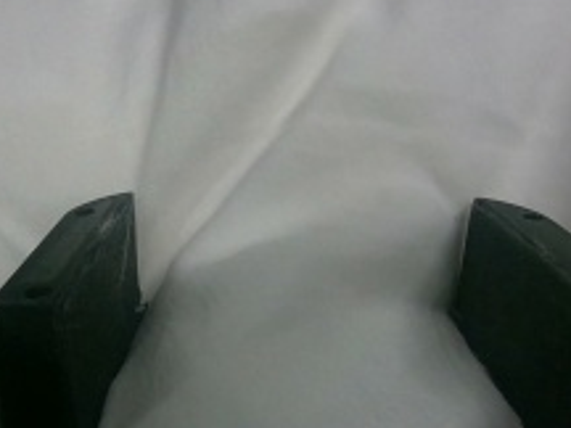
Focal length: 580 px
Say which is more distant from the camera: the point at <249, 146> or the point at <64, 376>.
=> The point at <249, 146>.
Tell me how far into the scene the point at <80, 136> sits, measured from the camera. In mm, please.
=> 154 mm.
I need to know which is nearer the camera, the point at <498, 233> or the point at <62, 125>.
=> The point at <498, 233>.
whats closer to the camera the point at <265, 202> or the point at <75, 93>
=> The point at <265, 202>.
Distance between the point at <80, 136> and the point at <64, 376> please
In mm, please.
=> 97 mm.
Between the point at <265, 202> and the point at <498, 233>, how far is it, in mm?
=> 58 mm.
